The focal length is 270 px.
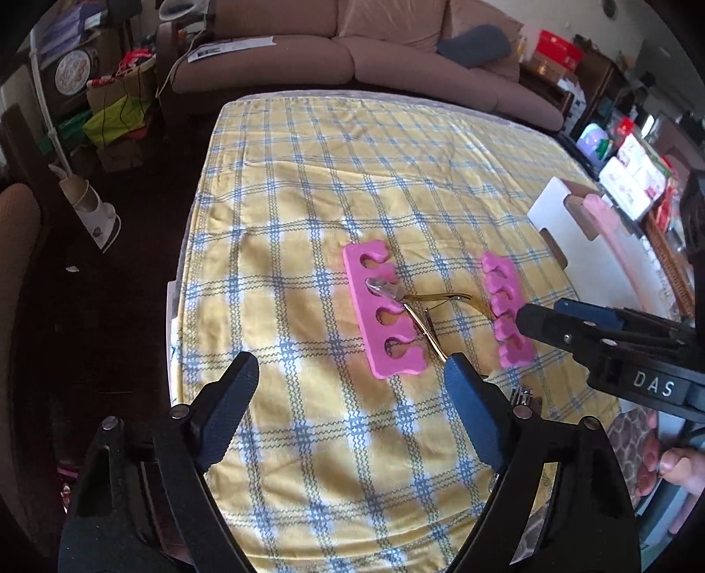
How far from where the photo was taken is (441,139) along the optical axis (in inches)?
12.16

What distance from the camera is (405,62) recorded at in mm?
701

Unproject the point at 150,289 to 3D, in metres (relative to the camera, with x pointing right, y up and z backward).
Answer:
(-0.508, -0.013, -0.556)

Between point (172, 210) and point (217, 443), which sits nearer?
point (217, 443)

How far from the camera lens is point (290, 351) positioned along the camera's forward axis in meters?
0.144

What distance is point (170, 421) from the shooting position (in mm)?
61

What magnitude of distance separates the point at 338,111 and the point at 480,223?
240 millimetres

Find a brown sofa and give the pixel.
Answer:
(353, 48)

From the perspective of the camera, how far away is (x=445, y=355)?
0.508 ft

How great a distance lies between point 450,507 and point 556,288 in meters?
0.207

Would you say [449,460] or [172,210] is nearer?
[449,460]

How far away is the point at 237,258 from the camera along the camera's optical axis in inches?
6.66

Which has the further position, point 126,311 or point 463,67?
point 463,67

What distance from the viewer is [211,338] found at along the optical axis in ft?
0.462

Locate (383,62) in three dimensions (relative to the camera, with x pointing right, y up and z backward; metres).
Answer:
(0.111, 0.744, -0.687)

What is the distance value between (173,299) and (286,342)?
0.084m

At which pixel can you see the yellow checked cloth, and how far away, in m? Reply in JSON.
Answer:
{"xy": [353, 176], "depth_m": 0.234}

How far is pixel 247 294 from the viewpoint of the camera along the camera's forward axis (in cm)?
15.8

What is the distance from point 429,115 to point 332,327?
0.370m
